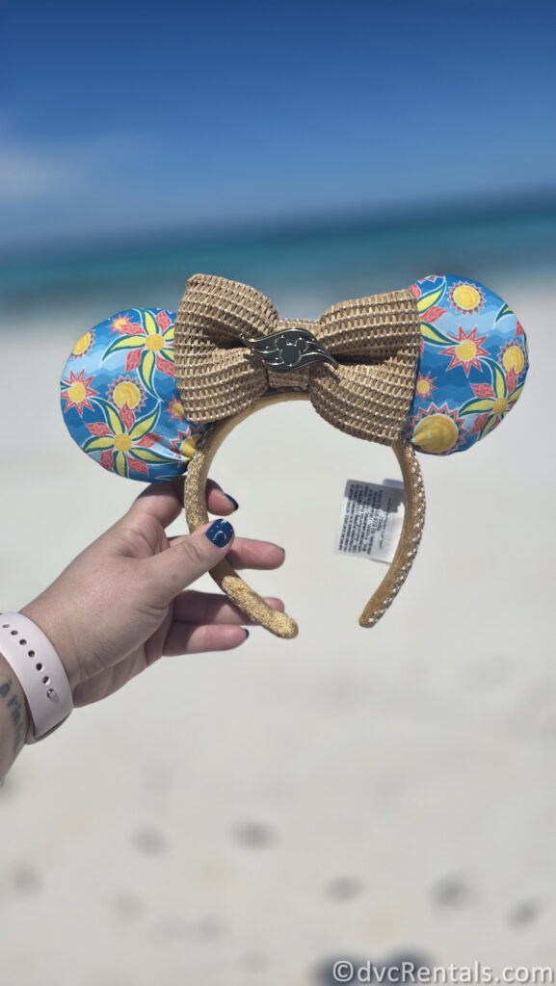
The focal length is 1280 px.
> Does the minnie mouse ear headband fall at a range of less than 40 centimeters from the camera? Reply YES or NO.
NO
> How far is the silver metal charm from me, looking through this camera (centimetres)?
Depth: 67.0 centimeters.
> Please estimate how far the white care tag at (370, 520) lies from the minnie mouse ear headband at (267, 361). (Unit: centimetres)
Around 12.1 centimeters.
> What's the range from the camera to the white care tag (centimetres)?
Roughly 73.5 centimeters from the viewpoint.
